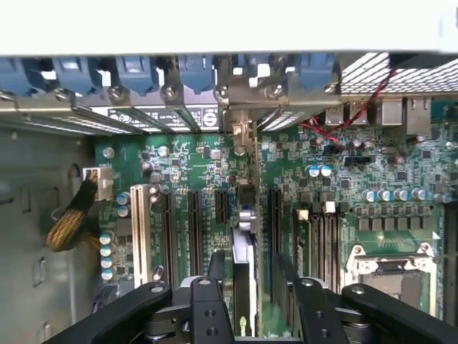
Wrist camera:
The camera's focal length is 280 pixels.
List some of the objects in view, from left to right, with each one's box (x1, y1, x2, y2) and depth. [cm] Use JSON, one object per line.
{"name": "blue plastic clip", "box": [0, 57, 46, 96], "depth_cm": 9.1}
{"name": "blue plastic clip", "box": [52, 57, 102, 95], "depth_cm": 9.2}
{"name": "cylindrical capacitor", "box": [99, 230, 114, 245], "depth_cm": 21.3}
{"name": "cylindrical capacitor", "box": [100, 257, 113, 269], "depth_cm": 21.3}
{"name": "cylindrical capacitor", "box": [101, 267, 115, 281], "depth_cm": 21.3}
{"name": "blue plastic clip", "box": [116, 56, 160, 96], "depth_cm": 9.2}
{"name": "cylindrical capacitor", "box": [116, 192, 130, 206], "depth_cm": 21.1}
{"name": "cylindrical capacitor", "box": [117, 205, 131, 218], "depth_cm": 21.1}
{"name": "white expansion slot", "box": [130, 185, 152, 287], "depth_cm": 20.4}
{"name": "cylindrical capacitor", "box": [152, 265, 164, 281], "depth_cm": 21.5}
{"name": "black expansion slot", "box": [161, 191, 180, 289], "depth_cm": 21.4}
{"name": "blue plastic clip", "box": [179, 54, 215, 95], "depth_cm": 9.5}
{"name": "black expansion slot", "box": [187, 191, 203, 276], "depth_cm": 21.6}
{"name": "black expansion slot", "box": [215, 190, 228, 224], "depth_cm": 21.6}
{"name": "blue plastic clip", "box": [294, 53, 336, 90], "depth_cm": 9.4}
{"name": "cylindrical capacitor", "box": [306, 166, 320, 178], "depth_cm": 21.6}
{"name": "cylindrical capacitor", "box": [362, 190, 375, 203], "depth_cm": 22.1}
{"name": "cylindrical capacitor", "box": [377, 189, 391, 202], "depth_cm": 21.9}
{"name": "cylindrical capacitor", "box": [394, 189, 408, 201], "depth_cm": 22.0}
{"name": "cylindrical capacitor", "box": [411, 188, 427, 201], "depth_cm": 22.1}

